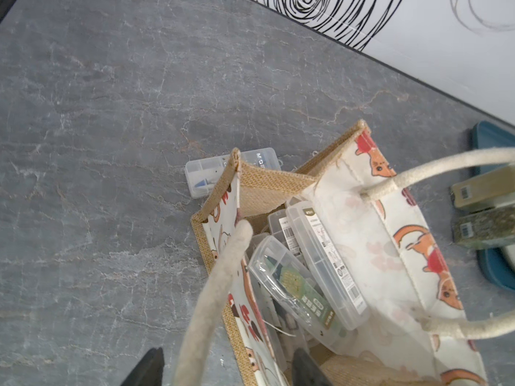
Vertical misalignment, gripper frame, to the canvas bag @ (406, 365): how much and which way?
Down: 11.3 cm
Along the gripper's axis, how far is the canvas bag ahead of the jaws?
7.2 cm
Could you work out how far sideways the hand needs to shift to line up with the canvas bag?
Right: 15.3 cm
